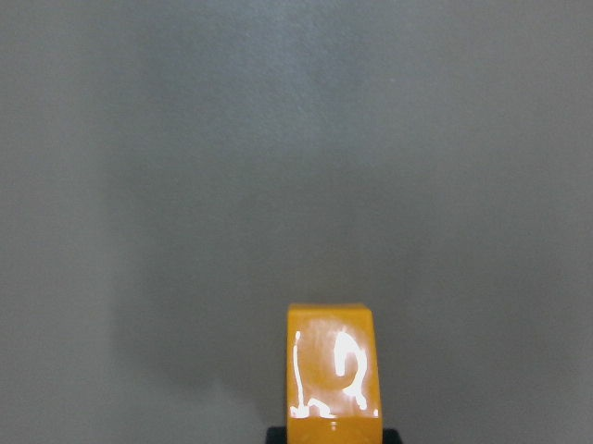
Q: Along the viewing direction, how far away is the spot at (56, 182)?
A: 18.5 centimeters
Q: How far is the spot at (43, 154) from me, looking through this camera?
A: 18.6 centimeters
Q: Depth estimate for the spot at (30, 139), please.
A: 18.6 centimeters
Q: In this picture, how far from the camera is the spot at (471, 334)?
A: 18.7 centimeters
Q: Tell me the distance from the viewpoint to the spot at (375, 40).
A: 19.4 centimeters
